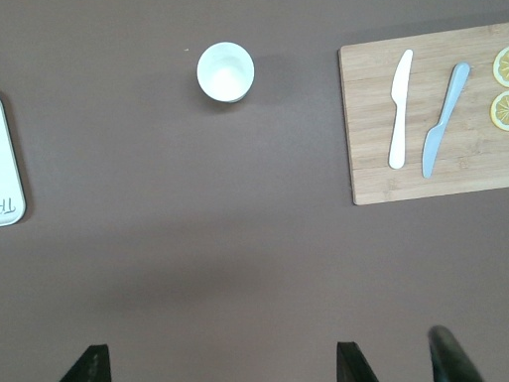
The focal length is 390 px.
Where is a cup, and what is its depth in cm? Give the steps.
Location: (224, 65)
Edge pixels: (212, 98), (238, 45)
Size in the image = sqrt((238 - 212)^2 + (98 - 45)^2) = 59 px
Physical size: about 7.8 cm
Distance = focal length * physical size / size in the image = 390 * 7.8 / 59 = 51.6 cm
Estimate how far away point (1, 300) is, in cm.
64.7
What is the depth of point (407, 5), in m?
0.567
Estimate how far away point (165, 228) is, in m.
0.621
